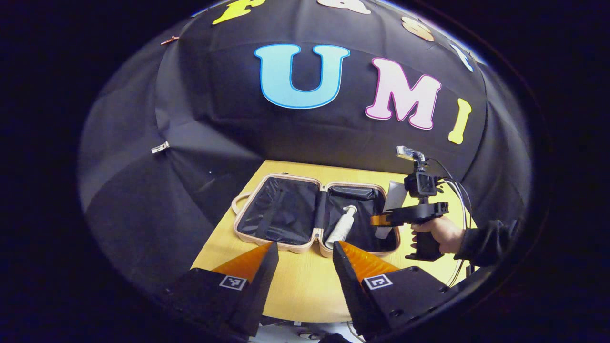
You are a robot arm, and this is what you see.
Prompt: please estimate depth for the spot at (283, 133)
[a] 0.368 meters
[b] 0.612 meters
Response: b

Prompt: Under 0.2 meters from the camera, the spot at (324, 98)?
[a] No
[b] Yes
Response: a

